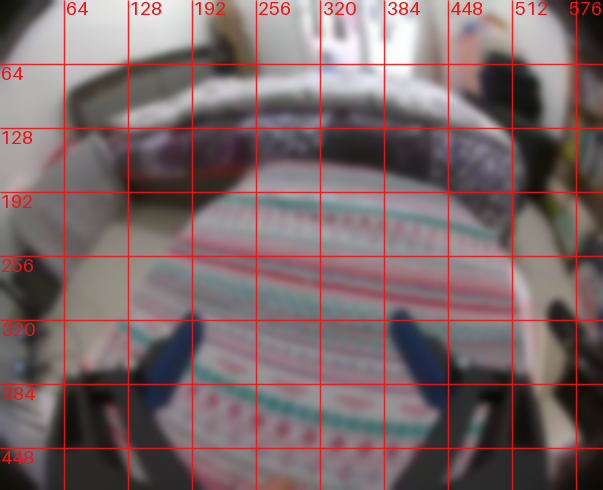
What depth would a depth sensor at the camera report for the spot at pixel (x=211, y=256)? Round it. 14 in
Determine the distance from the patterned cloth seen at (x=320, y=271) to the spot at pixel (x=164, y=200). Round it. 39 in
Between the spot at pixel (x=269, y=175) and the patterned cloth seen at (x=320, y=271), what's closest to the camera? The patterned cloth seen at (x=320, y=271)
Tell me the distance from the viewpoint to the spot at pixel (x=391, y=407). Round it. 7 in
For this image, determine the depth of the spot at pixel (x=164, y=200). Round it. 39 in
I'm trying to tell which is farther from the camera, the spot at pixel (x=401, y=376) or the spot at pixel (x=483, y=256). The spot at pixel (x=483, y=256)
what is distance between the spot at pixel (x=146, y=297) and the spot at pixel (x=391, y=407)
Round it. 15 in
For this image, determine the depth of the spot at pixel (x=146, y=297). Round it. 12 in
